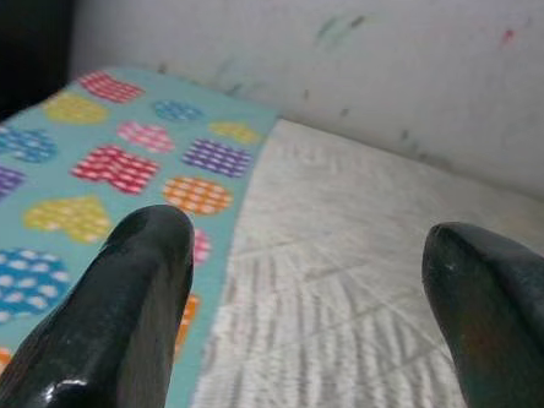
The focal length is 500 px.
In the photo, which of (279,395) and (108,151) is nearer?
(279,395)

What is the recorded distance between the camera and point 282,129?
130.0 centimetres

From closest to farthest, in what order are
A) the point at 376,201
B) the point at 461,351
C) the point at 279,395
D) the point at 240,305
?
the point at 461,351 < the point at 279,395 < the point at 240,305 < the point at 376,201

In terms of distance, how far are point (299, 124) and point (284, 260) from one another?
2.103 ft

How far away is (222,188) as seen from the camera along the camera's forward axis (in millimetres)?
946

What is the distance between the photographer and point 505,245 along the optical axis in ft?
0.28

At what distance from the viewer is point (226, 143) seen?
1.11 meters

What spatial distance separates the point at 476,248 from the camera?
85mm

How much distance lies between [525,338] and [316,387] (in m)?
0.57

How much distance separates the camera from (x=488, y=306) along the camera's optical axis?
0.253ft

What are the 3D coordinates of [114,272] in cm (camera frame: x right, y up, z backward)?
(-2.3, -1.0, -7.3)

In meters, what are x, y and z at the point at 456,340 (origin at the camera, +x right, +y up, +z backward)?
(0.034, -0.025, -0.091)

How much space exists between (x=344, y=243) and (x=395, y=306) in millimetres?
166

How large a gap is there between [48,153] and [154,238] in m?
0.89

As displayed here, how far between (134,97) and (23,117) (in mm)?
284

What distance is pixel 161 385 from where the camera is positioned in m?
0.08

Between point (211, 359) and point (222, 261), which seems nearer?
point (211, 359)

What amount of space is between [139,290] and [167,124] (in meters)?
1.08

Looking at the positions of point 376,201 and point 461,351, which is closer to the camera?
point 461,351

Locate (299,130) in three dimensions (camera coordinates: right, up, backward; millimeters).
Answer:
(74, 196, -1327)

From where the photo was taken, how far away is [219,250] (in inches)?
30.75

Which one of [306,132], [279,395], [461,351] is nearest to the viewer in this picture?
[461,351]

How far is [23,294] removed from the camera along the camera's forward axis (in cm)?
60.1
